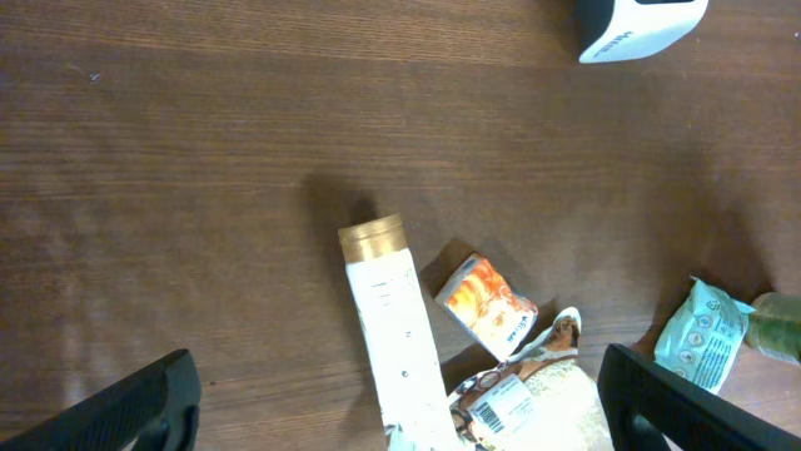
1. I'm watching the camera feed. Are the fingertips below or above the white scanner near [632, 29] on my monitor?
Below
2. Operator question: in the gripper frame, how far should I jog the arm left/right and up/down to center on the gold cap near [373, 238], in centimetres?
Left by 1.9 centimetres, down by 6.0 centimetres
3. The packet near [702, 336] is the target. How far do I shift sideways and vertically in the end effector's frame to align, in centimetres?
Right by 28.0 centimetres, down by 18.4 centimetres
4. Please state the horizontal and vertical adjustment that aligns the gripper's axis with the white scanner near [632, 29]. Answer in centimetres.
Right by 18.2 centimetres, up by 7.2 centimetres
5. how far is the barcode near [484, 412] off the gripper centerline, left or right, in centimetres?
Right by 6.6 centimetres
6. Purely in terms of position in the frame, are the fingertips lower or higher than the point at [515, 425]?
Higher
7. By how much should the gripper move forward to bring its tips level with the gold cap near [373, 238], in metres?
0.179 metres
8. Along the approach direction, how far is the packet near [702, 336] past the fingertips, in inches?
8.7 inches
